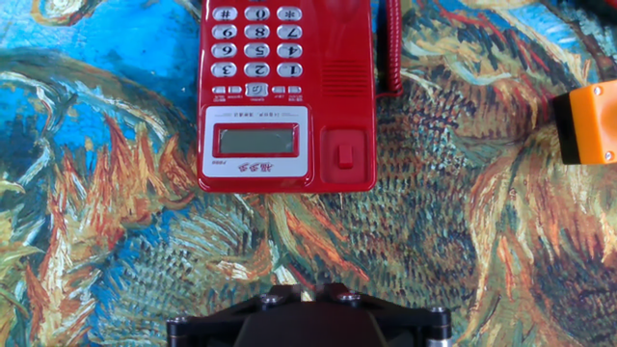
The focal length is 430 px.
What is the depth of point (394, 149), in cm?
44.8
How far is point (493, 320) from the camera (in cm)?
45.1
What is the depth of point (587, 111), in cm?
39.5
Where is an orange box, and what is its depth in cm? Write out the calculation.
Location: (586, 122)
Edges: (584, 87), (584, 164)
Apparent span = 164 - 87 = 77 px
Actual span ~ 7.2 cm
Depth = focal length * actual span / apparent span = 430 * 7.2 / 77 = 40.2 cm
